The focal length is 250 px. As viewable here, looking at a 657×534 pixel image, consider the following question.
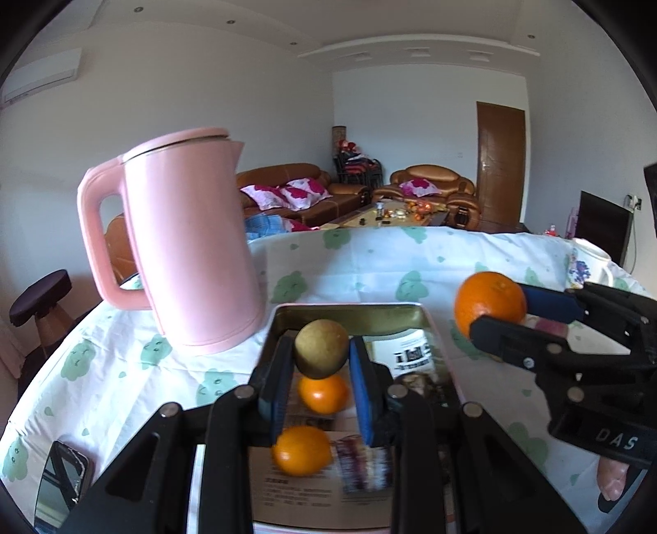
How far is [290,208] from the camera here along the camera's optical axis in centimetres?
243.1

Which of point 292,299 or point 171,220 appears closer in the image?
point 171,220

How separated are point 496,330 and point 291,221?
5.352ft

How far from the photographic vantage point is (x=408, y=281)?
14.10 inches

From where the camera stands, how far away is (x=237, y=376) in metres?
0.225

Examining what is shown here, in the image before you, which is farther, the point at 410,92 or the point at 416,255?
the point at 410,92

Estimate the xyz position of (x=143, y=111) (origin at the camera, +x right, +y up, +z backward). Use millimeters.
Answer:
(-1641, 1554, -1464)

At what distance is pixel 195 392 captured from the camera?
20.2 centimetres

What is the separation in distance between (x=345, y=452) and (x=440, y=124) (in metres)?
4.511

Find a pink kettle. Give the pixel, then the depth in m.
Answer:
(189, 242), 0.211 m

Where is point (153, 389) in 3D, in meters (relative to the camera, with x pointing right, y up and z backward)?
(-0.172, -0.112, -0.198)

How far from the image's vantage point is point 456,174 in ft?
10.444

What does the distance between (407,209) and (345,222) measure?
24.87 inches

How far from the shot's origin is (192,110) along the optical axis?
1.906 m

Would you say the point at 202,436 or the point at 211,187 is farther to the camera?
the point at 211,187

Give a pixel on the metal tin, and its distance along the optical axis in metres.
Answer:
(348, 313), 0.248 metres

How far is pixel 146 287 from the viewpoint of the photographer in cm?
22.4

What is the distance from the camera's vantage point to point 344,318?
0.252m

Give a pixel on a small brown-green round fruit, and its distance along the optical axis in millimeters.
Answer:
(321, 348), 108 millimeters

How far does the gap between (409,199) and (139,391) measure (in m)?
3.363

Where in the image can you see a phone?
(62, 484)
